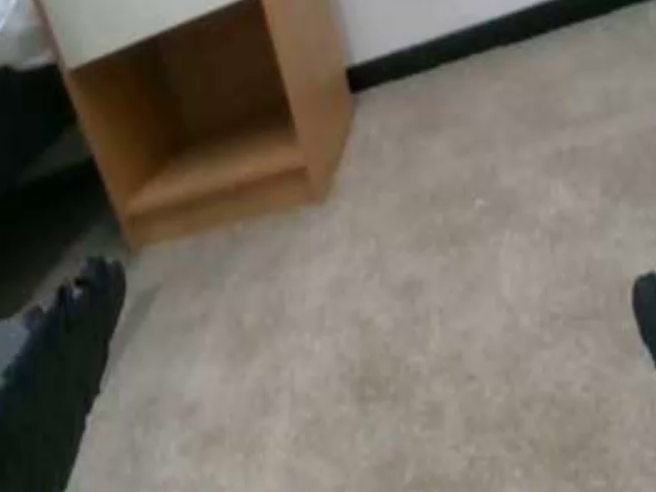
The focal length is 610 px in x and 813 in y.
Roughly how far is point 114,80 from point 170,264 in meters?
0.301

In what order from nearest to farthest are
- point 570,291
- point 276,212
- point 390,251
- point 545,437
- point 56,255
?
point 545,437 → point 570,291 → point 390,251 → point 276,212 → point 56,255

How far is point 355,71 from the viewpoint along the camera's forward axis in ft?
4.325

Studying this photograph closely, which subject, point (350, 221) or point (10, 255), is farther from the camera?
point (10, 255)

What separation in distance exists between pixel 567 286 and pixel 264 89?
2.602 ft

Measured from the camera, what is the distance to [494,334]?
657mm

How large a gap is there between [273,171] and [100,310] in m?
0.923

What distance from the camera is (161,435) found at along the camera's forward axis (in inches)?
28.74

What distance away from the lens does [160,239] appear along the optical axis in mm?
1142

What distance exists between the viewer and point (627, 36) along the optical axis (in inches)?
42.23

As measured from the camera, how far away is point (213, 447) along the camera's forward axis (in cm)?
68.3

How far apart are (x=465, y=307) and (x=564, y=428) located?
0.618 ft

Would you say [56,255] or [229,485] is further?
[56,255]

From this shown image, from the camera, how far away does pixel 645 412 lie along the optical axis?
0.524 metres

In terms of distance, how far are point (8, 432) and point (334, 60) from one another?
1.150 metres

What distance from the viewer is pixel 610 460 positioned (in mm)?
502

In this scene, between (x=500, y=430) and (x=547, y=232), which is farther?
(x=547, y=232)

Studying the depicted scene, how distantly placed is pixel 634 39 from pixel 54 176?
4.414 feet

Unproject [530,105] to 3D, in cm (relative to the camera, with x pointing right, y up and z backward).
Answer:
(33.5, 17.3, -101.8)

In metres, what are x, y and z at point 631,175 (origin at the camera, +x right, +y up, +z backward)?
(0.386, 0.067, -0.779)

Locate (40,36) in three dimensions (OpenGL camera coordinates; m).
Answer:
(-0.475, 0.259, -1.012)

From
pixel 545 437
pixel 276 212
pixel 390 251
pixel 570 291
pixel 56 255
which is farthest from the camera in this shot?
pixel 56 255

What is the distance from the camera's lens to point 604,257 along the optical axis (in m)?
0.685
